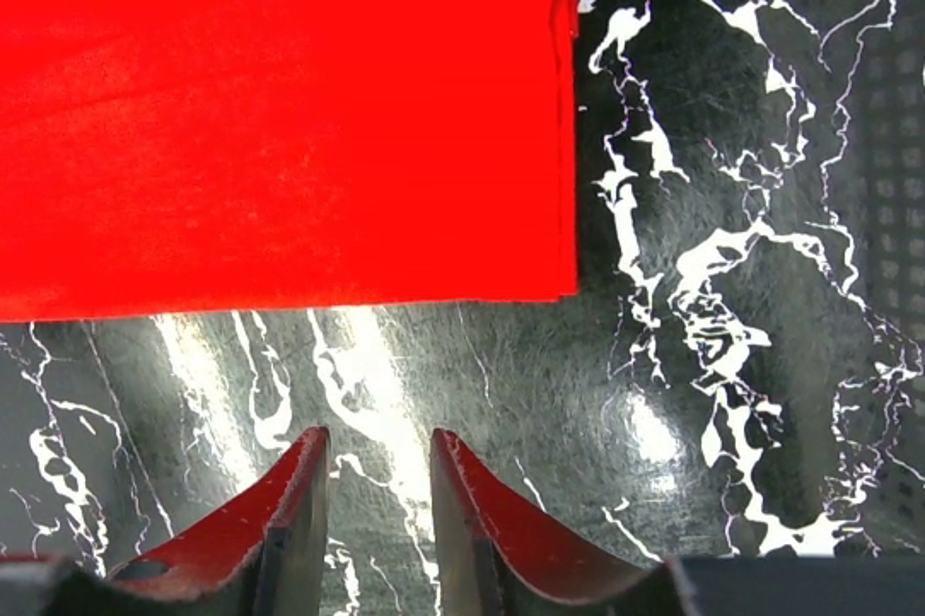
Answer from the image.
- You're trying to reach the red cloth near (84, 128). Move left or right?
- From what I can see, left.
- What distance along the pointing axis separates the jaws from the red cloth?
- That'd be 16.2 cm.
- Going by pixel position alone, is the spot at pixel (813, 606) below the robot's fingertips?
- Yes.
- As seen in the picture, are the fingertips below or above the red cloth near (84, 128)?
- The fingertips appear below the red cloth near (84, 128) in the picture.
